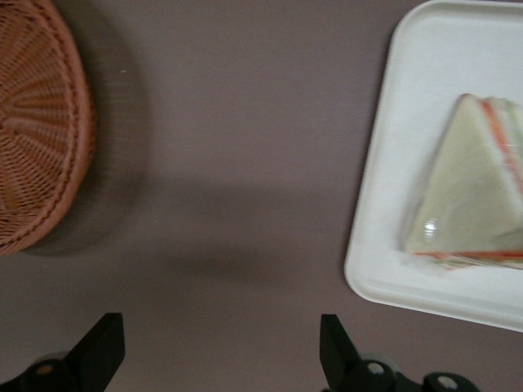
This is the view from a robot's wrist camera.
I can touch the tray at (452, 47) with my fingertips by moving 18.2 cm to the right, 16.7 cm up and 14.2 cm forward.
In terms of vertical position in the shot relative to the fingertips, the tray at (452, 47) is further up.
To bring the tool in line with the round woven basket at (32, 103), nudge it left.
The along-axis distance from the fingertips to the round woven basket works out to 20.3 cm.
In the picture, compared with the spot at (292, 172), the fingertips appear lower.
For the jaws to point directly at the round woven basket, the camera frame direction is up.
